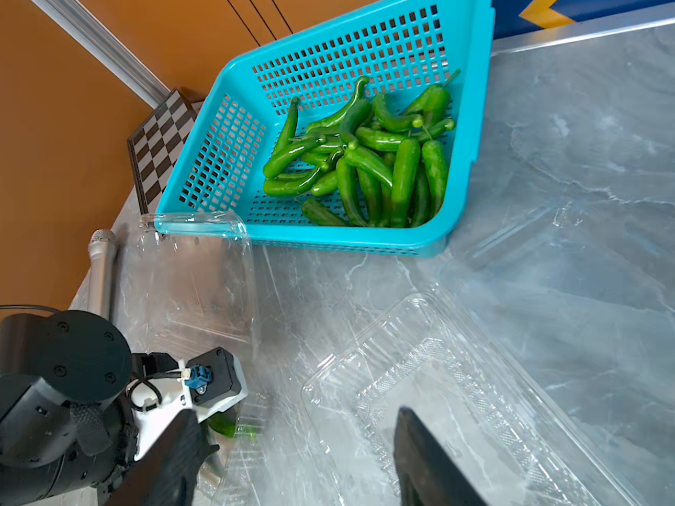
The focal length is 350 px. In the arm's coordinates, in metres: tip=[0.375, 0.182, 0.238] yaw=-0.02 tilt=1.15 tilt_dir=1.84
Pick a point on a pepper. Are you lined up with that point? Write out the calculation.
Pepper: pixel (407, 156)
Spot straight below the gripper: (463, 464)
Error right in the image ≈ 0.016 m, after correcting for the viewing angle (in raw pixels, the point is left of the landing spot)
Error up in the image ≈ 0.230 m
Image right, in the arm's axes = (cos(yaw), sin(yaw)) = (cos(-0.02), sin(-0.02)) = (1.000, -0.020)
Image up, in the arm's axes = (-sin(yaw), cos(yaw)) = (0.020, 1.000)
Move = error right * image right + error up * image up = 0.016 * (1.000, -0.020) + 0.230 * (0.020, 1.000) = (0.021, 0.230) m
Goal = tip + move = (0.375, 0.182) + (0.021, 0.230) = (0.396, 0.412) m
Distance to move = sqrt(0.021^2 + 0.230^2) = 0.231 m
Lined up (within 0.02 m)? 0.231 >= 0.02, so no
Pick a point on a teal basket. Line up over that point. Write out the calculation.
Teal basket: pixel (417, 36)
Spot straight below the gripper: (463, 464)
Error right in the image ≈ 0.056 m, after correcting for the viewing angle (in raw pixels, the point is left of the landing spot)
Error up in the image ≈ 0.357 m
Image right, in the arm's axes = (cos(yaw), sin(yaw)) = (cos(-0.02), sin(-0.02)) = (1.000, -0.020)
Image up, in the arm's axes = (-sin(yaw), cos(yaw)) = (0.020, 1.000)
Move = error right * image right + error up * image up = 0.056 * (1.000, -0.020) + 0.357 * (0.020, 1.000) = (0.063, 0.356) m
Goal = tip + move = (0.375, 0.182) + (0.063, 0.356) = (0.438, 0.538) m
Distance to move = sqrt(0.063^2 + 0.356^2) = 0.362 m
Lined up before moving (within 0.02 m)? 0.362 >= 0.02, so no
